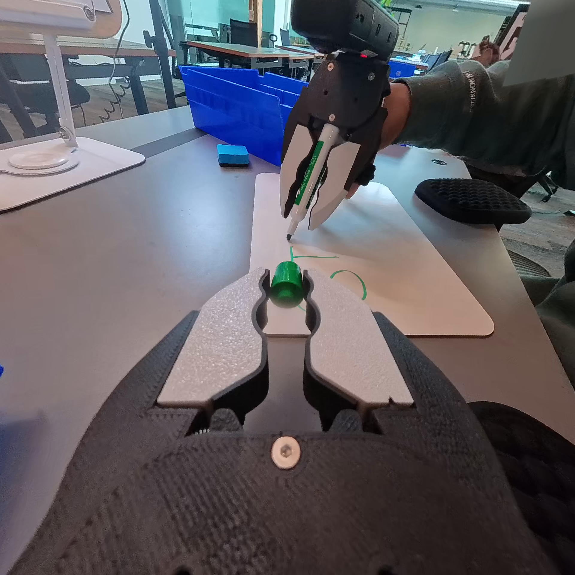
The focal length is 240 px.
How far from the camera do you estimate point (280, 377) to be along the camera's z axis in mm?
170

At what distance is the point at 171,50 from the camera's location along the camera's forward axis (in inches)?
69.10

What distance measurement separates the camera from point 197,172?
0.386m

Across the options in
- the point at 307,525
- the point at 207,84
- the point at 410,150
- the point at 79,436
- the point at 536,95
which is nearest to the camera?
the point at 307,525

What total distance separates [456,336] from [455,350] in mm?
16

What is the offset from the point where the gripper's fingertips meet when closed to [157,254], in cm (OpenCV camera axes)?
(-13.1, -2.4, 9.9)

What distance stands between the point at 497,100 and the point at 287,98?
452 millimetres

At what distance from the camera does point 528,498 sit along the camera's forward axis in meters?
0.123

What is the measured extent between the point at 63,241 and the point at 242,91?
0.357 m

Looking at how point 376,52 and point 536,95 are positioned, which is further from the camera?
point 536,95

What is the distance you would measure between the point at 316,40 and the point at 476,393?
0.275 meters

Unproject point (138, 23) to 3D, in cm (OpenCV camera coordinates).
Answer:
(-238.0, -420.3, 384.5)

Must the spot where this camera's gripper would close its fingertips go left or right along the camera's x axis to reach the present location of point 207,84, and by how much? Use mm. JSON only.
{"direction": "left", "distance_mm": 148}

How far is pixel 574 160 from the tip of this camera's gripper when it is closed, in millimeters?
412

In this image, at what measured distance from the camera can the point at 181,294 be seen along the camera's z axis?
0.212 m

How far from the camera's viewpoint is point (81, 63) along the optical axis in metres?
1.527

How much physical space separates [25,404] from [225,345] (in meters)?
0.154

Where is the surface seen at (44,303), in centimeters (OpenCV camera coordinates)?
(-19.1, 1.2, 18.9)

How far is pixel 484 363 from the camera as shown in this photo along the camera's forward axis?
7.76 inches

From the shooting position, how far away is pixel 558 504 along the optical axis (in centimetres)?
12.2

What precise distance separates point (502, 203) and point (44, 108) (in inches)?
104.53

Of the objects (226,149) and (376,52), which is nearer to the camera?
(376,52)

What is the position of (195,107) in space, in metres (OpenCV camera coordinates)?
(-0.197, -0.382, 0.513)

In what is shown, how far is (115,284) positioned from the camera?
0.211 m

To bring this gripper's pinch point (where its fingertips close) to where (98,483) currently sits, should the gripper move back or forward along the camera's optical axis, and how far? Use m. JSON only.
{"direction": "back", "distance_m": 0.096}

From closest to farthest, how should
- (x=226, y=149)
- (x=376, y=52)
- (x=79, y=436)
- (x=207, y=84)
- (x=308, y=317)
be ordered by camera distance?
(x=308, y=317)
(x=79, y=436)
(x=376, y=52)
(x=226, y=149)
(x=207, y=84)
